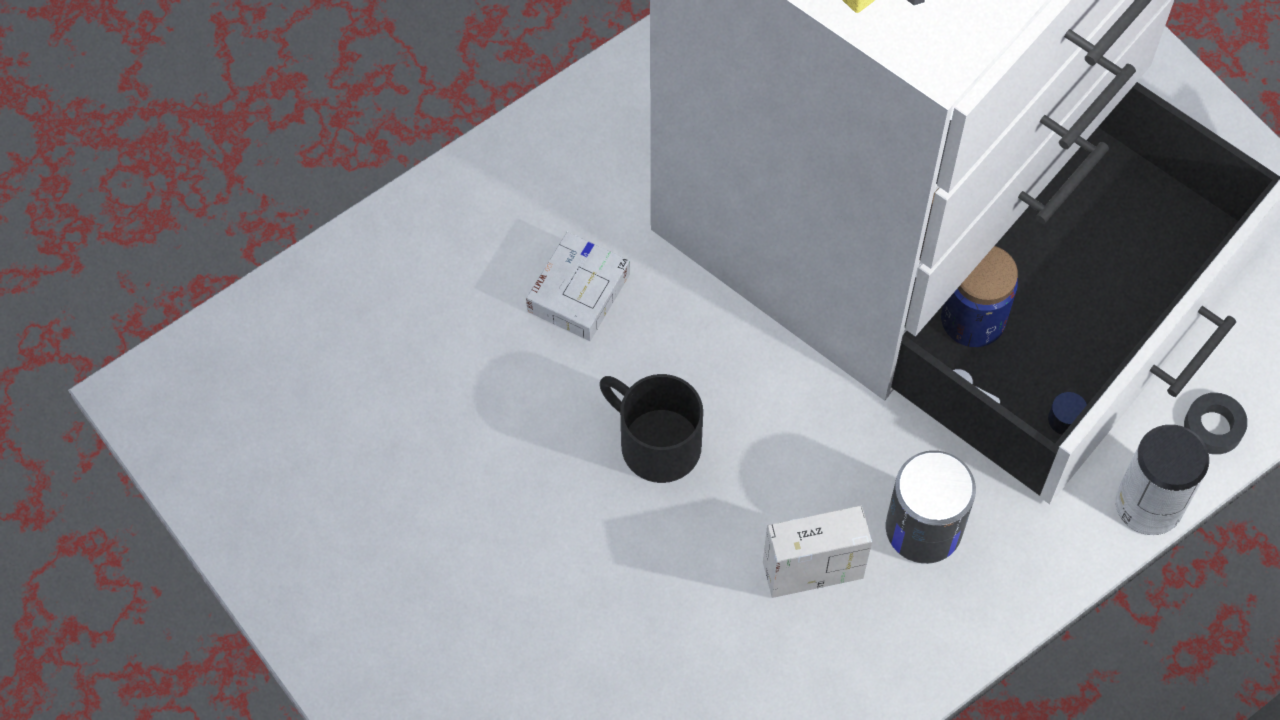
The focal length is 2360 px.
depth reading for the box @ (x=816, y=551)	7.1ft
the can @ (x=1162, y=479)–the point at (x=1163, y=263) distance	1.0ft
measured distance the jar @ (x=982, y=301) to the point at (x=1131, y=256)	0.7ft
the jar @ (x=982, y=301) camera depth	7.4ft
distance from camera to the mug @ (x=658, y=425)	7.6ft
the point at (x=51, y=513) range from camera	10.8ft
distance from camera to the point at (x=1174, y=220)	7.9ft
